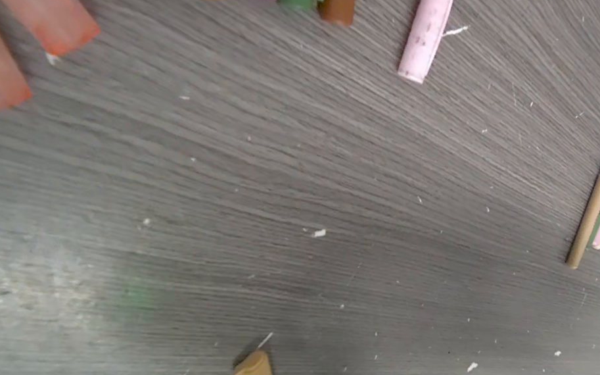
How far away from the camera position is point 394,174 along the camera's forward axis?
0.233 meters

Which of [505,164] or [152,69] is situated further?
[505,164]

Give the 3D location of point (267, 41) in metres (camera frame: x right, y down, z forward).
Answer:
(-0.010, -0.054, 0.190)

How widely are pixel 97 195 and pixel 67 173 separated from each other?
0.011 meters

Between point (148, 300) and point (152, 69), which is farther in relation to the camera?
point (148, 300)

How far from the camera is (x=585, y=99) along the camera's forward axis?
0.920 ft

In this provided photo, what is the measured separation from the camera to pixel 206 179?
0.650ft

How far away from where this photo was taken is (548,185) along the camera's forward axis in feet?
0.961

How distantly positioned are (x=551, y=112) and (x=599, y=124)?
6.6 centimetres

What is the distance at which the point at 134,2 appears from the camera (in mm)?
172

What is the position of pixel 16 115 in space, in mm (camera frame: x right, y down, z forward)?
(-81, -20, 170)

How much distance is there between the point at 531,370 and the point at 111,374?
0.344 meters

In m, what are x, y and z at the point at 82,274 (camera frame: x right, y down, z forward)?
(-0.075, 0.031, 0.193)

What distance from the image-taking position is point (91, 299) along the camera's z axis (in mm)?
197

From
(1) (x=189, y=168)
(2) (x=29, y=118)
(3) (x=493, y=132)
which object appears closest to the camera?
(2) (x=29, y=118)

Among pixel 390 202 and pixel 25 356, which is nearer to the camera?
pixel 25 356

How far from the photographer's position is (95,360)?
8.06 inches

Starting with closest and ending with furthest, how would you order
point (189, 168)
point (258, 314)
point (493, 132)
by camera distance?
point (189, 168), point (258, 314), point (493, 132)

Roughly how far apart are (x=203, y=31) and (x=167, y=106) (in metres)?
0.029

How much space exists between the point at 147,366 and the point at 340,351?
9.7cm

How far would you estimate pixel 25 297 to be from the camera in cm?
18.8

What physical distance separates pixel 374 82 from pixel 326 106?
0.086 feet

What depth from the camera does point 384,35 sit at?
20.8 centimetres
